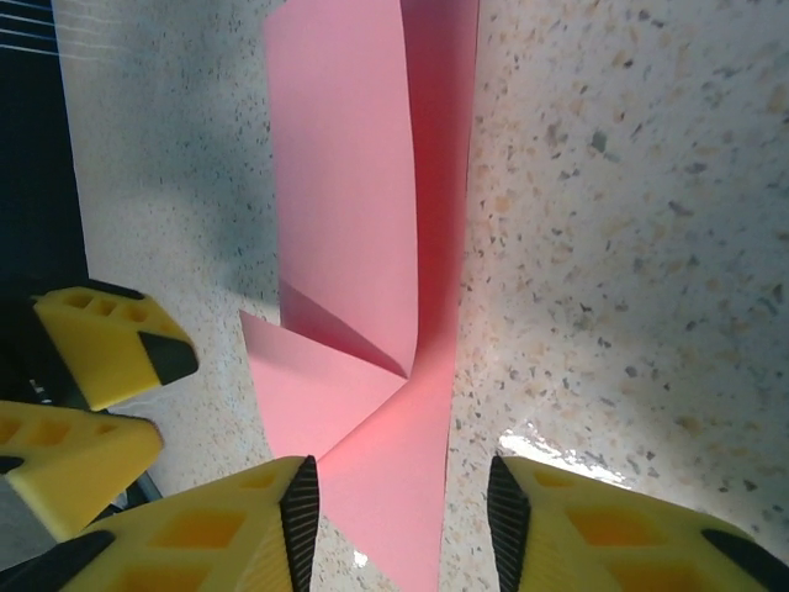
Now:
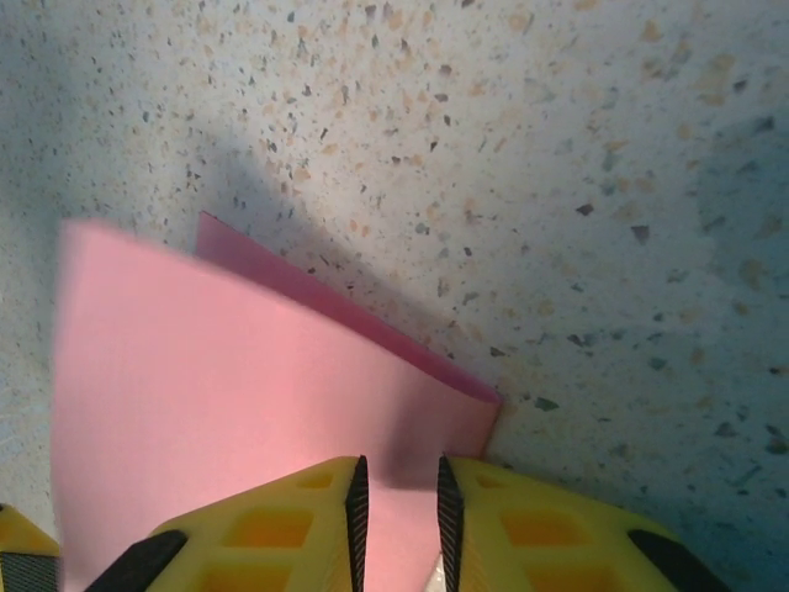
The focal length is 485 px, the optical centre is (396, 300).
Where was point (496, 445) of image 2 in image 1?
moved
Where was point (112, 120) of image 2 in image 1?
out of view
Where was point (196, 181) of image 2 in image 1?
out of view
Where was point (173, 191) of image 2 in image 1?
out of view
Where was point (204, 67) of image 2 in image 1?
out of view
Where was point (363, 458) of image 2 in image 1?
on the gripper
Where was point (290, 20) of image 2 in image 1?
out of view
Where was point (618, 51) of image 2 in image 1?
out of view
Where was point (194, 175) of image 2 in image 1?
out of view
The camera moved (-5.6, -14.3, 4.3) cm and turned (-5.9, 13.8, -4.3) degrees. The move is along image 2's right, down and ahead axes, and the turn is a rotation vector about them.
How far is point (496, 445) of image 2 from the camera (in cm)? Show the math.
Match in image 1: it moved, so can't triangulate
Depth by eye: about 8.8 cm
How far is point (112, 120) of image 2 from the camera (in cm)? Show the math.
Match in image 1: out of view, so can't triangulate
Depth by eye: about 15.6 cm
